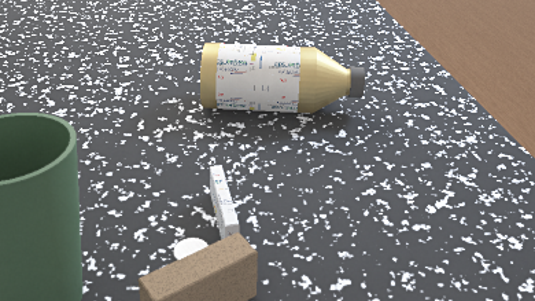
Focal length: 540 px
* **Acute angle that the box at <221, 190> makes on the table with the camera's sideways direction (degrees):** 76
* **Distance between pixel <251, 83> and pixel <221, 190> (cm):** 14.4
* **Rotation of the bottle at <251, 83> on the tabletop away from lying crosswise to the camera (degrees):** 2
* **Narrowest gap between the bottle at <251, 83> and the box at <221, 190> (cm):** 11.0
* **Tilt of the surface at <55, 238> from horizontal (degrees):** 85
